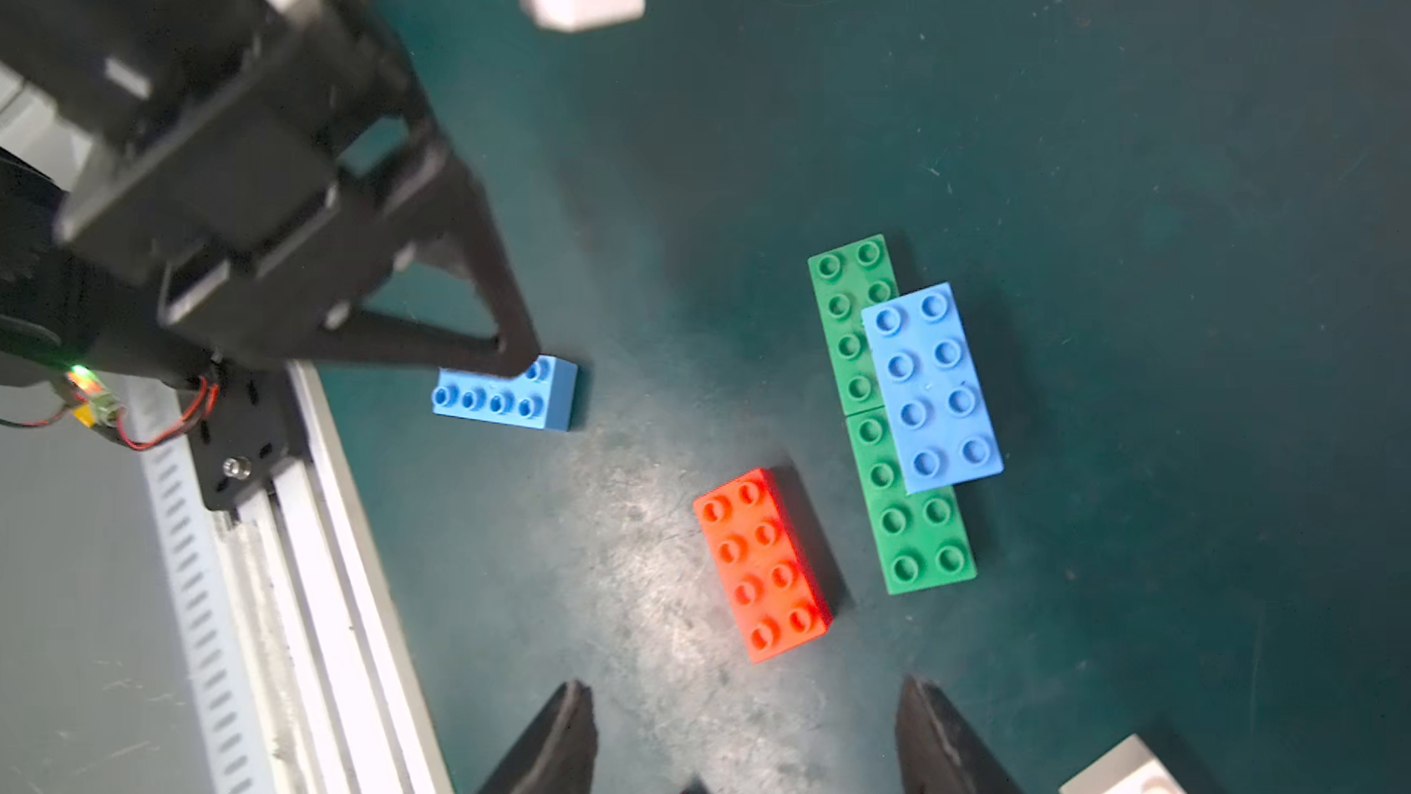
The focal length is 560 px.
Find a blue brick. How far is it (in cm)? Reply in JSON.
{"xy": [943, 431], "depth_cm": 19.8}
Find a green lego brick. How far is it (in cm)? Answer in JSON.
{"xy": [854, 277], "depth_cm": 23.5}
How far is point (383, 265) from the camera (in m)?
0.138
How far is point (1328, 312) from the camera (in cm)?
20.5
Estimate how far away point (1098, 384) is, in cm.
22.1
